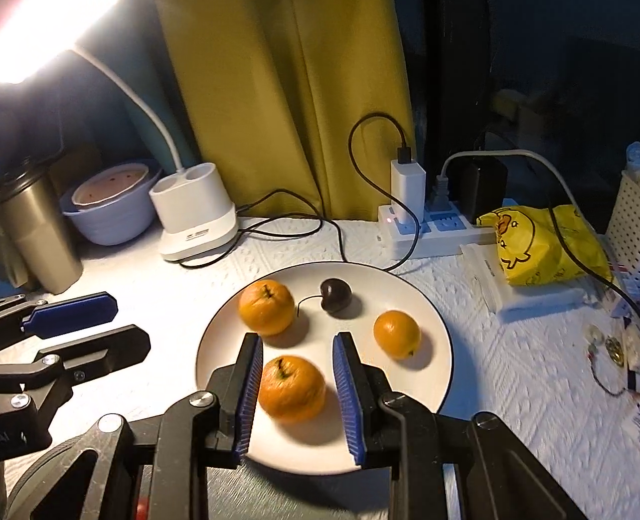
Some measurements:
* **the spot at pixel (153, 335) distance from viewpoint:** 249 millimetres
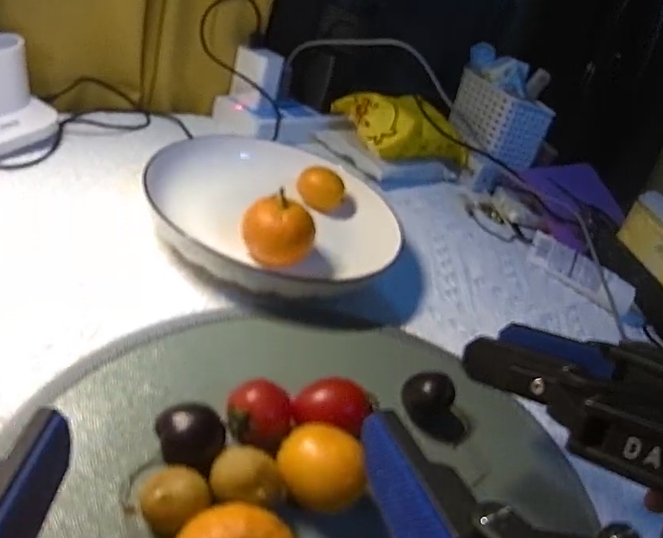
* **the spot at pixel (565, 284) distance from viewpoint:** 437 millimetres
